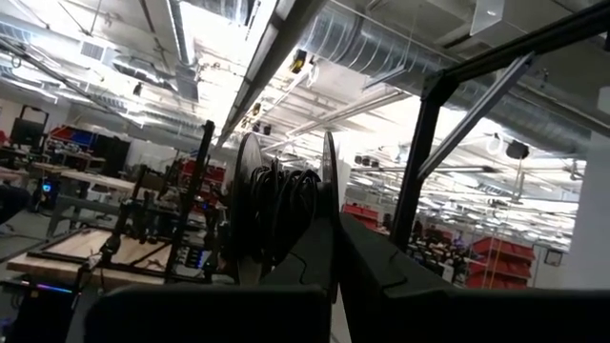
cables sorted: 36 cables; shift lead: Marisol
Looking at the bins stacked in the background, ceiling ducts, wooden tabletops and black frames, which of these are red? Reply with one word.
Bins
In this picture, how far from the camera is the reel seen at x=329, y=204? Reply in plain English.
The range from the camera to the reel seen at x=329, y=204 is 10.7 cm.
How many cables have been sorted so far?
So far, 36 cables have been sorted.
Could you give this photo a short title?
Spool in a Busy Robotics Workshop
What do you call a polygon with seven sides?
A polygon with seven sides is called a heptagon.
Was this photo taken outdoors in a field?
No, it's indoors.
